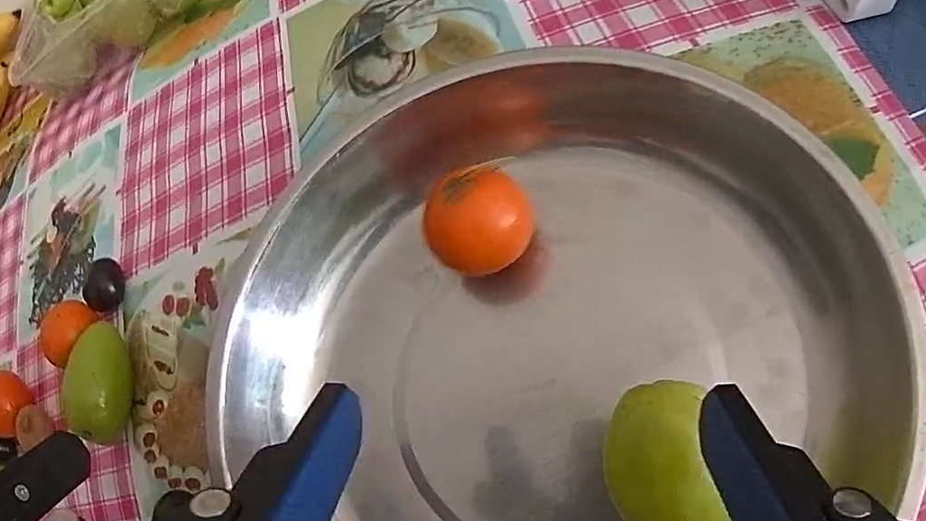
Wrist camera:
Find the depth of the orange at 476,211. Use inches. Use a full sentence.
From the lens, the orange at 476,211 is about 6.7 inches away.
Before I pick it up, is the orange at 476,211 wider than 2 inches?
no
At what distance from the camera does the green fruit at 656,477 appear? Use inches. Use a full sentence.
From the viewpoint of this photo, the green fruit at 656,477 is 5.2 inches away.
